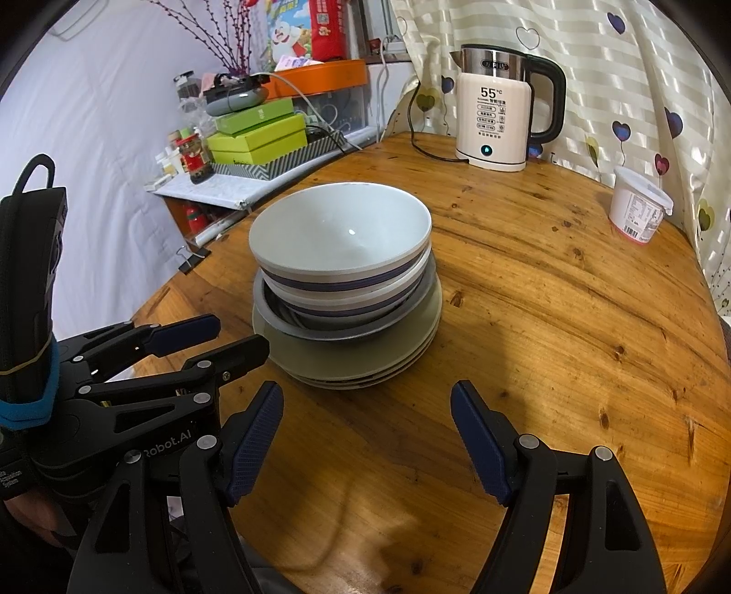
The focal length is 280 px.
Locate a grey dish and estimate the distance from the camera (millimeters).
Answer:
[274,315], 169 millimeters

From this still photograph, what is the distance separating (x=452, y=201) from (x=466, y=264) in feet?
0.44

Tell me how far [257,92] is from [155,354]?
1.940ft

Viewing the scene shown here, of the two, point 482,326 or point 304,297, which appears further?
point 482,326

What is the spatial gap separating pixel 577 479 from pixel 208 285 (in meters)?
0.36

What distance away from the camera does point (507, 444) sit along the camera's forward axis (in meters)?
0.07

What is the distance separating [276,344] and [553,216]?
1.266ft

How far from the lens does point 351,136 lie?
632mm

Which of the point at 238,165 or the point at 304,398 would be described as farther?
the point at 238,165

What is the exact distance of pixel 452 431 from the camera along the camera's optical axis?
16.9cm

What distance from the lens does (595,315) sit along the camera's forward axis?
0.21m

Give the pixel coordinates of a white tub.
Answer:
(638, 208)

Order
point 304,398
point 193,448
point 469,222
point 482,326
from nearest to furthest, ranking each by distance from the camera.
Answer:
point 193,448, point 304,398, point 482,326, point 469,222

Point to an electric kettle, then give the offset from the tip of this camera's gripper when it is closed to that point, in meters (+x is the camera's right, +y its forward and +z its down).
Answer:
(498, 114), offset (0.220, 0.214, -0.360)

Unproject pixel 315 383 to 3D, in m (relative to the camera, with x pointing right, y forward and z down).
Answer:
(-0.033, 0.181, 0.049)

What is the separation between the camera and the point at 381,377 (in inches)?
7.08

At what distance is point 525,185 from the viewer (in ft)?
1.25

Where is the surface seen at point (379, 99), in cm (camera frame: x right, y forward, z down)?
(4.1, 62.8, -59.2)

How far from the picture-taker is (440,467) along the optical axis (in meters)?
0.15

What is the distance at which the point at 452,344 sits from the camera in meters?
0.21
